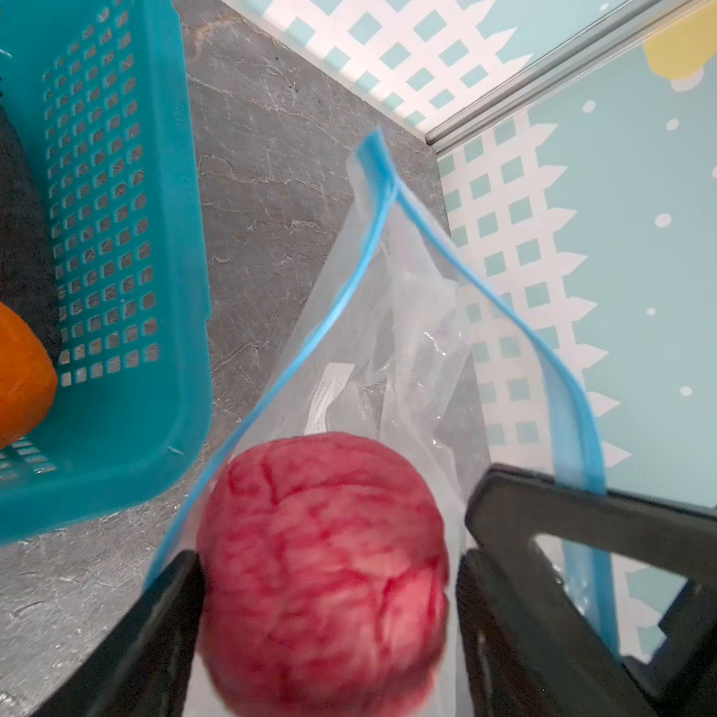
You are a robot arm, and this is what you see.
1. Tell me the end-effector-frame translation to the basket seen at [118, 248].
left 94 mm / up 42 mm / forward 124 mm
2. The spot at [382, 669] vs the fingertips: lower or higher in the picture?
lower
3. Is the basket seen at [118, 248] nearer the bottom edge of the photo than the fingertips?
no
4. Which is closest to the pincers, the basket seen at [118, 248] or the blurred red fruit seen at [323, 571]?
the blurred red fruit
